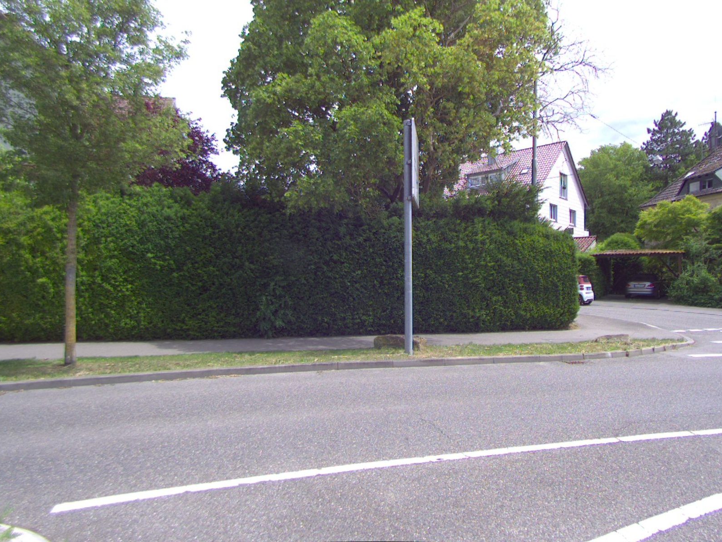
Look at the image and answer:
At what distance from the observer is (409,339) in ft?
30.7

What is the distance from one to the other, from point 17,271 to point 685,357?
1483 cm

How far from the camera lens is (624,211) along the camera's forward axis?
57.1m

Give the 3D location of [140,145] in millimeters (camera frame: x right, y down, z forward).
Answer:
(-3524, -1932, 7284)

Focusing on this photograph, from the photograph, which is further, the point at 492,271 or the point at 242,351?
the point at 492,271

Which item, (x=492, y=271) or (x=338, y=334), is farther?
(x=492, y=271)

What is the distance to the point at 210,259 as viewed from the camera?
11.5 m

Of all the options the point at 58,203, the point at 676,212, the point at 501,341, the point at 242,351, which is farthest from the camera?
the point at 676,212

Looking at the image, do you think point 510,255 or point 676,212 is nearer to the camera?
point 510,255

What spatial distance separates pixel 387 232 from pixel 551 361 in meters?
5.71

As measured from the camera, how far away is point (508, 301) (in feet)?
42.8

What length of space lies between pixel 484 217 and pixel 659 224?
18815 millimetres

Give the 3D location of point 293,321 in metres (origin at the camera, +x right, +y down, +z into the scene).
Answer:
(-1.80, 1.28, 11.91)

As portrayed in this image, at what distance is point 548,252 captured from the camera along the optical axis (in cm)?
1337

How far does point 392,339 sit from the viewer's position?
31.4 ft

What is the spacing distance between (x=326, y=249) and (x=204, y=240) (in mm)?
3094

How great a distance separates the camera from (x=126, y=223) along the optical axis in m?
11.2

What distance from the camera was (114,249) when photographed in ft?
36.6

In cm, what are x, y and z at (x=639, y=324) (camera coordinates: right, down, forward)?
(897, 166, 1392)

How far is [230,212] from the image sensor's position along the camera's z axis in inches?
461

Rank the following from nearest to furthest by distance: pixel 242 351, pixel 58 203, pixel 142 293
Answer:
pixel 58 203 < pixel 242 351 < pixel 142 293

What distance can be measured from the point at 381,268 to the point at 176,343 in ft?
17.8

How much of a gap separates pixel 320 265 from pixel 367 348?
3396 millimetres
